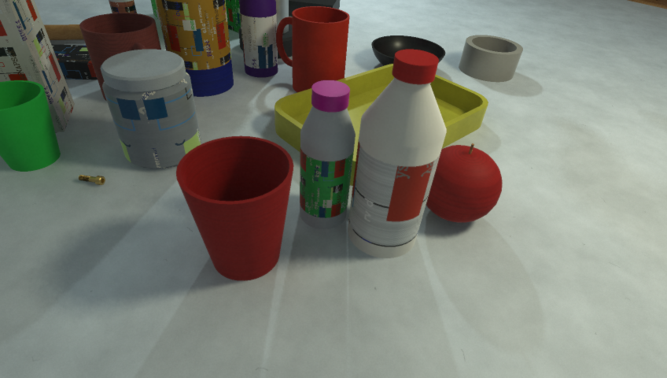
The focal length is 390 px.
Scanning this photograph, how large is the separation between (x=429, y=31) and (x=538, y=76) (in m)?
0.273

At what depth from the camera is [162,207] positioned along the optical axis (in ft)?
1.253

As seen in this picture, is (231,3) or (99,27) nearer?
(99,27)

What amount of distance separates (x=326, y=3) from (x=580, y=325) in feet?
2.611

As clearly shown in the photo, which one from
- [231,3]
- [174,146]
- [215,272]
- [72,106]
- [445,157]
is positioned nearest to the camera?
[215,272]

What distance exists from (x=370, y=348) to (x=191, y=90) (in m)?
0.310

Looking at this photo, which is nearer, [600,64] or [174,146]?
[174,146]

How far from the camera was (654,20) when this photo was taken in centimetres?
107.2

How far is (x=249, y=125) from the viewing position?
511 mm

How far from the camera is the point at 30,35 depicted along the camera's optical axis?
416mm

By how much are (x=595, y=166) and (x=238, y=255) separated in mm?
449

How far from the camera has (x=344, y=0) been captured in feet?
3.377

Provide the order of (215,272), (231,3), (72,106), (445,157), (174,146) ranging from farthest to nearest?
(231,3) → (72,106) → (174,146) → (445,157) → (215,272)

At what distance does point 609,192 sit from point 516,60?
0.306m

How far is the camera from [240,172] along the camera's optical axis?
328mm

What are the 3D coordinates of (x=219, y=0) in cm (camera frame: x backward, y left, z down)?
(-50.8, 14.9, -24.5)

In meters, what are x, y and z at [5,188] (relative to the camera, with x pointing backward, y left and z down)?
(-0.388, 0.326, 0.000)

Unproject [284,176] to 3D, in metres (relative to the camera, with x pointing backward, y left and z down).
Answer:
(-0.306, 0.039, -0.010)

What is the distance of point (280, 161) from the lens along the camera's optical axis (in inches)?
12.12

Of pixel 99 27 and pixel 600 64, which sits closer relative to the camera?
pixel 99 27

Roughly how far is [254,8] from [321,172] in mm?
352

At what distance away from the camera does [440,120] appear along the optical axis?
28.5 cm

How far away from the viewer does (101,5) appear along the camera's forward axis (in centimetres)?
86.6
